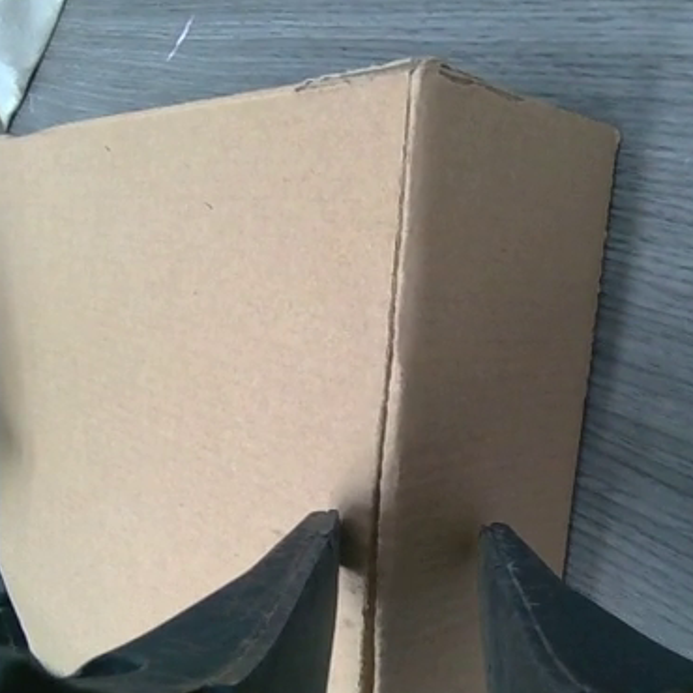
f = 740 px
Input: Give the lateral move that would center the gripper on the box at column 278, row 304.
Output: left 27 mm
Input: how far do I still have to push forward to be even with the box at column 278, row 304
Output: 39 mm
